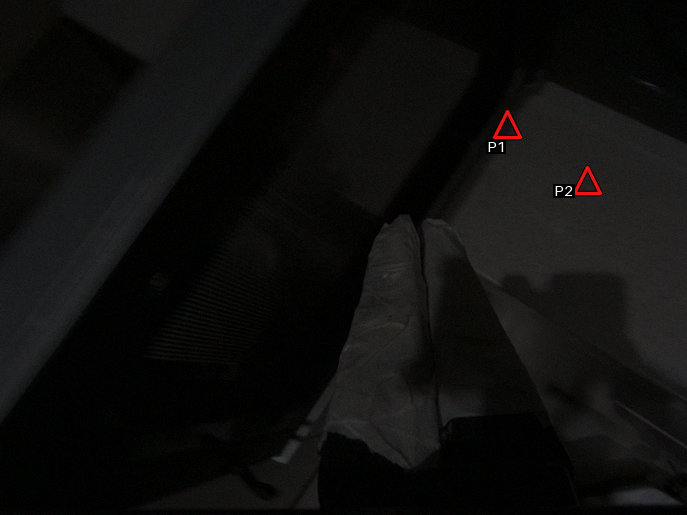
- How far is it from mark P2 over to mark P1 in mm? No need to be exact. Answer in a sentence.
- It's about 84 mm.
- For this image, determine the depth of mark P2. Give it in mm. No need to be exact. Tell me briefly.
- 377 mm or so.
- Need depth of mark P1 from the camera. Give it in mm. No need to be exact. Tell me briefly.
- Estimated at 408 mm.
